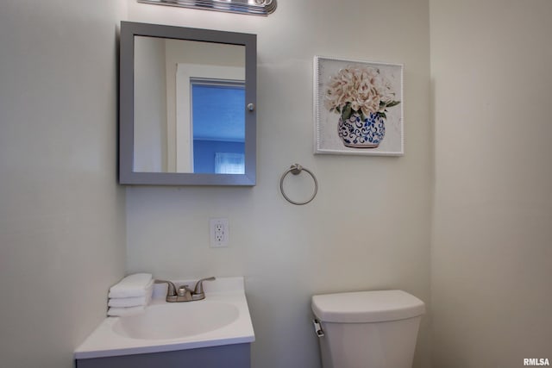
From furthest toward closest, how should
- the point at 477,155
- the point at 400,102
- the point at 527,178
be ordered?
1. the point at 400,102
2. the point at 477,155
3. the point at 527,178

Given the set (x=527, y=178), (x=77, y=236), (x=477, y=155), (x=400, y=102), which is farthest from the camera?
(x=400, y=102)

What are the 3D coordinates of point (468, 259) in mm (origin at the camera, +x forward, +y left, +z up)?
(1199, -817, -322)

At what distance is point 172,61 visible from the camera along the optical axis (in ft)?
3.77

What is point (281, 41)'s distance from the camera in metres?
1.29

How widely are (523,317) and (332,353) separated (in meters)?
0.69

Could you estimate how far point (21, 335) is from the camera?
562mm

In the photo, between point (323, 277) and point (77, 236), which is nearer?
point (77, 236)

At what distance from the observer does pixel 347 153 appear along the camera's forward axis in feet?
4.34

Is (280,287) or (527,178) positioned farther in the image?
(280,287)

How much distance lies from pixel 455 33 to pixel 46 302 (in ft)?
5.79

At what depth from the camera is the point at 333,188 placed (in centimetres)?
133

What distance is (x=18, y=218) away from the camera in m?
0.56

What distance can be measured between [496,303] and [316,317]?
2.27 feet

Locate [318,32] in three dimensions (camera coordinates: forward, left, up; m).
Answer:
(1.33, -0.20, 0.71)

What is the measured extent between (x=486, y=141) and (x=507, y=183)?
0.60 feet

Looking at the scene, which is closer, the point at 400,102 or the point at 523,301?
the point at 523,301

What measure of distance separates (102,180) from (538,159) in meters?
1.45

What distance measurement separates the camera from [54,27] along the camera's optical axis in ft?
2.22

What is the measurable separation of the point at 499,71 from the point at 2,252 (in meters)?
1.55

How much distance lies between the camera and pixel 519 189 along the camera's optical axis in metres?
1.00

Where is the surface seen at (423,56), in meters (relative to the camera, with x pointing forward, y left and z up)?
(1.43, -0.74, 0.65)

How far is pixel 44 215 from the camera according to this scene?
64cm
